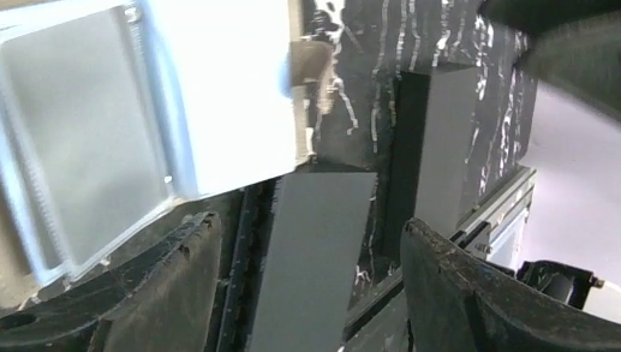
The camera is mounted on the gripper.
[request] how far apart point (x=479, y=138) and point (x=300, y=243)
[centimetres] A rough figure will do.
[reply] 35 centimetres
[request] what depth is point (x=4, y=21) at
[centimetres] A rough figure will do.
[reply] 15 centimetres
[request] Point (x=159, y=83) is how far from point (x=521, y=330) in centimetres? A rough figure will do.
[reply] 18 centimetres
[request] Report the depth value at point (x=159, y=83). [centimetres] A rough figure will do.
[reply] 21 centimetres
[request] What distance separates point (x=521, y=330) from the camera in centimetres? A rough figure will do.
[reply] 7 centimetres
